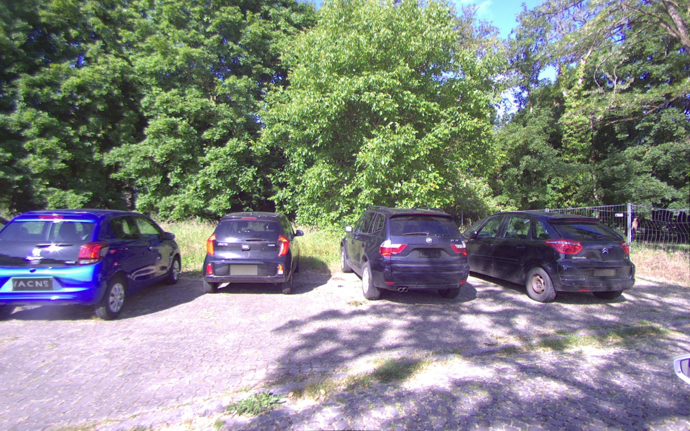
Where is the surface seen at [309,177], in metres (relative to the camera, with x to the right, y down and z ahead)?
(-1.58, -1.64, 14.92)

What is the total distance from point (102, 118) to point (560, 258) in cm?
2350

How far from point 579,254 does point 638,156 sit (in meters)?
26.5

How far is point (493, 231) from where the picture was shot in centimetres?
798

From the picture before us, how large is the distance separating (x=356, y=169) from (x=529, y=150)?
21.0 m

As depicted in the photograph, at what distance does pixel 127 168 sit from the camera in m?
18.1

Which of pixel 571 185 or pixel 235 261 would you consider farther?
pixel 571 185

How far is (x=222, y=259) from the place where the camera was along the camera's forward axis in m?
6.20

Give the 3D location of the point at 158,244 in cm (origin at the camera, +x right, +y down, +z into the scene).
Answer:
(-358, 47, 670)

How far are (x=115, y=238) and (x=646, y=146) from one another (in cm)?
3194

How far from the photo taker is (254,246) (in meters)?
6.27

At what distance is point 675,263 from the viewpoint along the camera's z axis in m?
9.77

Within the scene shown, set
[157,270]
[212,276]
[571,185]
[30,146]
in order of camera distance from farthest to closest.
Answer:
1. [571,185]
2. [30,146]
3. [157,270]
4. [212,276]

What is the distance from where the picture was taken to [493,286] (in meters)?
7.79

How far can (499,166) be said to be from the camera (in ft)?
96.1

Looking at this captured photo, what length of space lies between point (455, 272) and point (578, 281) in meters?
2.19

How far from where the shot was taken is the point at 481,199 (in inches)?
937

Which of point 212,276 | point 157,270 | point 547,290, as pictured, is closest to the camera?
point 212,276

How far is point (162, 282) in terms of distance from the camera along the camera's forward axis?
7222 millimetres

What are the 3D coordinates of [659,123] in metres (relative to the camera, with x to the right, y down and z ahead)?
(21.10, -6.16, 23.97)

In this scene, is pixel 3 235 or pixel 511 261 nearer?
pixel 3 235

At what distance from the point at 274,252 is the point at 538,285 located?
495 centimetres

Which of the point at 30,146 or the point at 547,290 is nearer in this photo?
the point at 547,290
